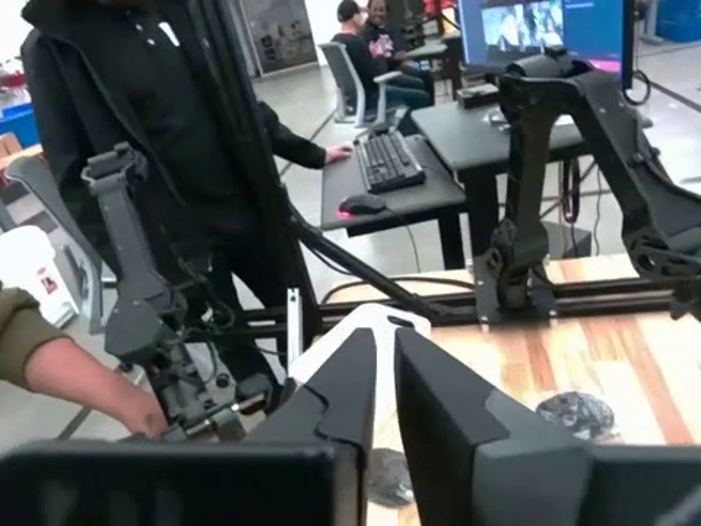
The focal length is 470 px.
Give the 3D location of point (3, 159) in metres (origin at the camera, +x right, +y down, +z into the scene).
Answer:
(-2.184, -0.649, 2.935)

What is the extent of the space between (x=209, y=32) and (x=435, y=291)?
57.8cm

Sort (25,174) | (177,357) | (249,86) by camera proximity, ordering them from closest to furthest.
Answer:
(177,357) < (249,86) < (25,174)

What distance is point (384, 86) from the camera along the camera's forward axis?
3526 millimetres

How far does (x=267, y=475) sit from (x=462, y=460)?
0.04m

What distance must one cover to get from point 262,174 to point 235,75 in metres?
0.15

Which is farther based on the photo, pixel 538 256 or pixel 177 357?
pixel 538 256

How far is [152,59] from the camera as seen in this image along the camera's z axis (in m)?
1.15

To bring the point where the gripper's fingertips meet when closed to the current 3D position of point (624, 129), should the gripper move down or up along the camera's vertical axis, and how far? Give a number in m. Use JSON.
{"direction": "up", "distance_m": 0.154}

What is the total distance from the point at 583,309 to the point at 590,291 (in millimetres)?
46

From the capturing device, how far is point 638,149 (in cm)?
47.8

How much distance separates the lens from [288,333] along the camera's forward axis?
901mm

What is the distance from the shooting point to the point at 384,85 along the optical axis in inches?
138.81

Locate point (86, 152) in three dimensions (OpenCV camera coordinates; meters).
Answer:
(-0.639, -0.267, 1.137)

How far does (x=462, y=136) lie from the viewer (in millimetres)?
1273

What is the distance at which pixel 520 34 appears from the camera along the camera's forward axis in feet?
3.76

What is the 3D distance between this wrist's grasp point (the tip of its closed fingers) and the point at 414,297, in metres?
0.71

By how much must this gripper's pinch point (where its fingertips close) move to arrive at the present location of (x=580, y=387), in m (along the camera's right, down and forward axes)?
(0.306, 0.152, 0.547)

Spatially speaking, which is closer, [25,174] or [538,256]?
[538,256]

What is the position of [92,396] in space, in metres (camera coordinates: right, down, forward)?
(-0.297, 0.154, 0.539)

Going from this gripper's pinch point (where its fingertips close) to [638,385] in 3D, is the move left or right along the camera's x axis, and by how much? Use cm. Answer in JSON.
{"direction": "right", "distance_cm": 37.7}

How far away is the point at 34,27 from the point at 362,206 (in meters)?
0.85

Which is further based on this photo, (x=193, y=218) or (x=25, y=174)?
(x=25, y=174)

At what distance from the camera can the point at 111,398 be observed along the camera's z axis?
54.0cm

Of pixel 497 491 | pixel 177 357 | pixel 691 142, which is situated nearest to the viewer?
pixel 497 491

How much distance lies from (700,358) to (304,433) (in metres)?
0.76

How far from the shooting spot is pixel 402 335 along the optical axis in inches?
3.94
